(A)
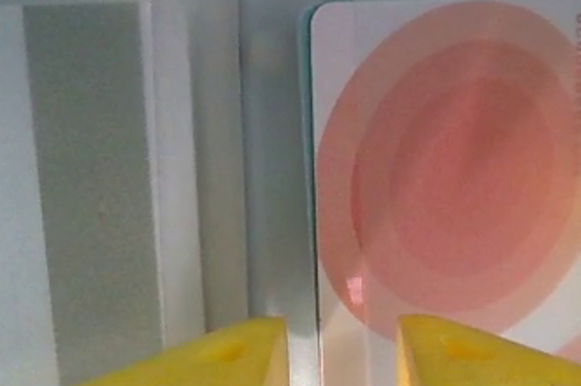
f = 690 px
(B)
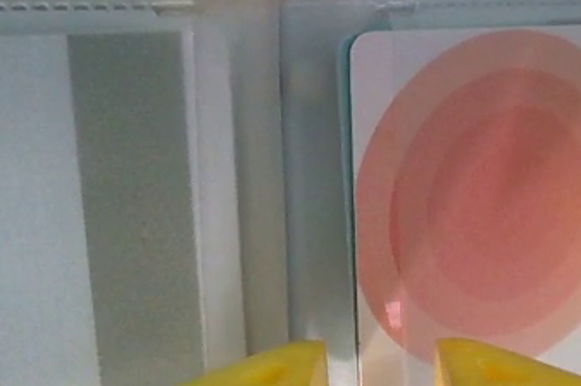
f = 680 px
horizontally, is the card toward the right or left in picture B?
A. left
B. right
B. right
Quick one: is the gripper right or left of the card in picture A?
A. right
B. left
B. left
